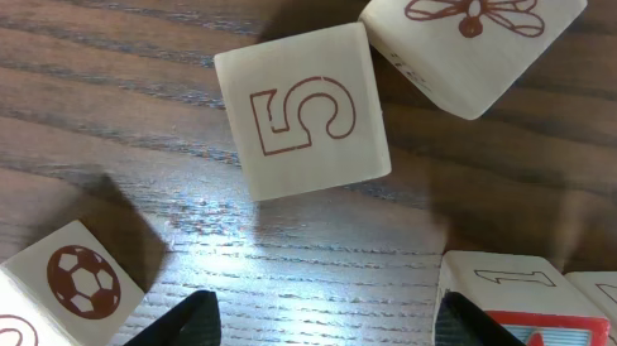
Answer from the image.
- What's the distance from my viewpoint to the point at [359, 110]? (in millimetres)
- about 77 millimetres
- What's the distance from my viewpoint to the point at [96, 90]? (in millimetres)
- about 111 millimetres
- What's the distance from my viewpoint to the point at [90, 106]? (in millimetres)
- about 112 millimetres
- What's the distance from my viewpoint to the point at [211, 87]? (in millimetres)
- about 109 millimetres
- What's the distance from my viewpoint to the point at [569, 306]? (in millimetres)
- about 91 millimetres
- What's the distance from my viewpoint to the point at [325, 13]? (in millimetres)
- about 102 millimetres
